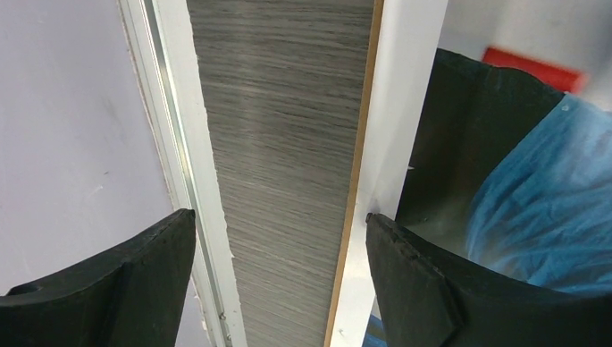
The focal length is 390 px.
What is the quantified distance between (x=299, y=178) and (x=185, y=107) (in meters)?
0.069

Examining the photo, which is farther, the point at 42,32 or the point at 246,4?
the point at 42,32

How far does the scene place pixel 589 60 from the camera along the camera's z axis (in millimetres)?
96

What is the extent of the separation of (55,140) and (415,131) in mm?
186

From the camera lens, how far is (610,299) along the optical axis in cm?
4.2

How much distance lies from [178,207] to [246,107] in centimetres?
16.4

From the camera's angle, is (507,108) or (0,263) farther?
(0,263)

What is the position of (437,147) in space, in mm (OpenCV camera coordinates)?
(42, -8, 125)

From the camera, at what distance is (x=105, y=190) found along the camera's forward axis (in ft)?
0.786

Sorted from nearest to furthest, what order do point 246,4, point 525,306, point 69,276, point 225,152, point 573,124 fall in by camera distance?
1. point 525,306
2. point 69,276
3. point 573,124
4. point 246,4
5. point 225,152

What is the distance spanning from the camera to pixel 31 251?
20.4cm

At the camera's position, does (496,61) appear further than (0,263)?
No

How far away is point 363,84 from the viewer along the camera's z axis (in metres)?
0.127

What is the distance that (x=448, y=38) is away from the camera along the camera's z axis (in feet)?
0.350

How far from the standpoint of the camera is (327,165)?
15.1cm

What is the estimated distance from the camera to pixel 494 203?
126mm

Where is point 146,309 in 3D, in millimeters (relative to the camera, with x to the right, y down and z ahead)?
(-41, 35, 96)

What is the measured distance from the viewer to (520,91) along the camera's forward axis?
0.105 m

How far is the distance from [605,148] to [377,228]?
0.223 ft

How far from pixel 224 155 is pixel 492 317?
0.435ft

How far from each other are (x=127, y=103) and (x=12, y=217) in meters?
0.090

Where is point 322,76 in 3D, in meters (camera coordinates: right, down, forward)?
(0.005, -0.033, 0.131)

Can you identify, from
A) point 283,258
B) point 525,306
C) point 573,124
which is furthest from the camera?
point 283,258
